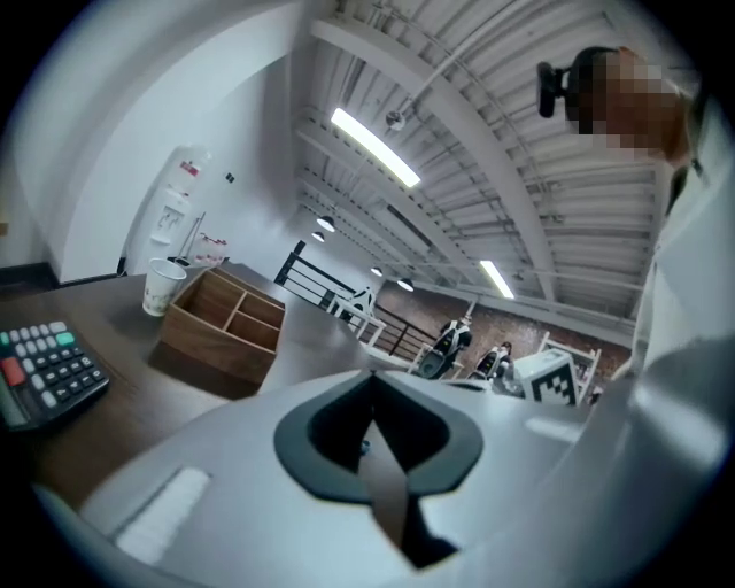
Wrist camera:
Operator: Which one is deeper in the image, the spot at column 485, row 191 or the spot at column 464, row 303?
Robot: The spot at column 464, row 303
Operator: depth from camera for the spot at column 516, row 198
Robot: ~4.9 feet
Operator: For the spot at column 286, row 371 and the spot at column 527, row 330, which is farther from the camera?
Robot: The spot at column 527, row 330
Operator: Seen from the camera, which is farther off, the spot at column 500, row 187 or the spot at column 210, row 239?
Robot: The spot at column 210, row 239
Operator: what is distance between the spot at column 485, row 191 and the spot at column 210, row 239
Robot: ~13.5 feet
